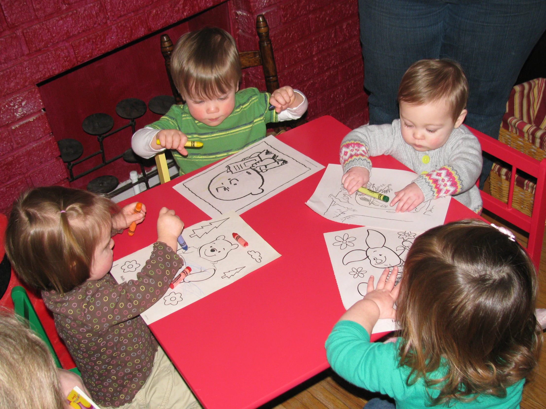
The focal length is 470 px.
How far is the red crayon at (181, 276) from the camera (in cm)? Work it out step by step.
Opposite edges: (169, 287), (190, 267)
Actual size: about 6.1 cm
Size in pixels = sqrt((190 - 169)^2 + (287 - 267)^2) = 29 px
Distance = focal length * actual size / size in pixels = 470 * 6.1 / 29 = 98.9 cm
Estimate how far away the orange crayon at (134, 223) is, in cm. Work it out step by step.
Opposite edges: (140, 202), (129, 235)
Actual size: about 8.2 cm
Size in pixels = sqrt((140 - 129)^2 + (235 - 202)^2) = 35 px
Distance = focal length * actual size / size in pixels = 470 * 8.2 / 35 = 110.1 cm
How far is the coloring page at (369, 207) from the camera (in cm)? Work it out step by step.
Opposite edges: (316, 188), (447, 207)
Actual size: about 31.9 cm
Size in pixels = sqrt((447 - 316)^2 + (207 - 188)^2) = 132 px
Distance = focal length * actual size / size in pixels = 470 * 31.9 / 132 = 113.6 cm
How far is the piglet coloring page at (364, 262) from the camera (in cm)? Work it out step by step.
Opposite edges: (373, 228), (373, 333)
Actual size: about 22.4 cm
Size in pixels = 333 - 228 = 105 px
Distance = focal length * actual size / size in pixels = 470 * 22.4 / 105 = 100.3 cm
